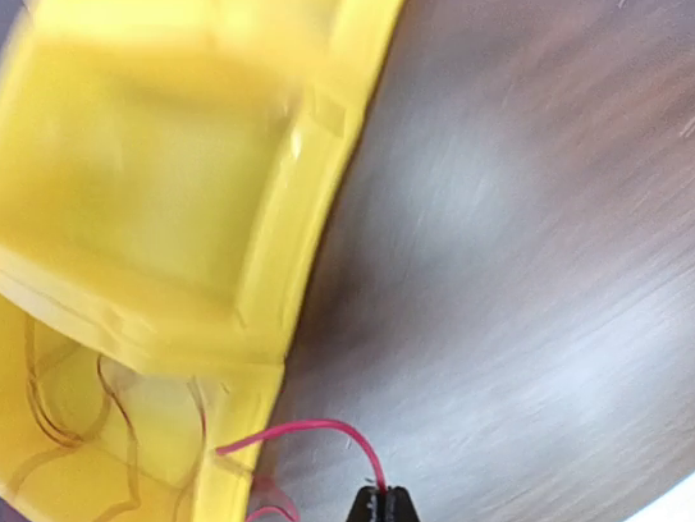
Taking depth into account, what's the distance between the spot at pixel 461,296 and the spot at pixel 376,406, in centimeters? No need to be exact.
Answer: approx. 7 cm
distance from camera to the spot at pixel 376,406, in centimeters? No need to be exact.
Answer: approx. 21 cm
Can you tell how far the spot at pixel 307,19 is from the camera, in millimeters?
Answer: approx. 219 mm
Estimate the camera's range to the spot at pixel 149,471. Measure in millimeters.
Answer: approx. 222 mm
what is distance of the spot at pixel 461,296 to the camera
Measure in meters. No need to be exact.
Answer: approx. 0.20 m
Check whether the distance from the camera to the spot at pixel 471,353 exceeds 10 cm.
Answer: yes
